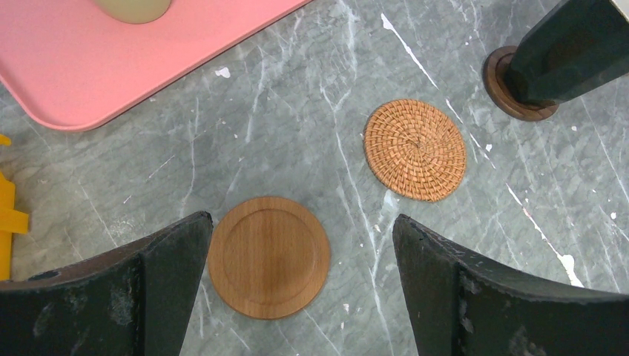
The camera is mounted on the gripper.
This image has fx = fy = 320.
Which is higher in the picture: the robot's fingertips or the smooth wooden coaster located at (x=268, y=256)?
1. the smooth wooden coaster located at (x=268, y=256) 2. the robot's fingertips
2
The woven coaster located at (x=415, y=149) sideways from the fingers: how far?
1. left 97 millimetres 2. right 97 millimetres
2
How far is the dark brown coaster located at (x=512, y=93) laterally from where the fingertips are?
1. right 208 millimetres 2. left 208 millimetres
1
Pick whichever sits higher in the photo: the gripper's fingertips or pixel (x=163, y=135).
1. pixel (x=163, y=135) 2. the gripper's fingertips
1
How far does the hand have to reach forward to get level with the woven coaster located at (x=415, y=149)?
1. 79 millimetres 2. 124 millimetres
2
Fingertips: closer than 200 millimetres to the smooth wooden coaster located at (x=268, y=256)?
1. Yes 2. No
1
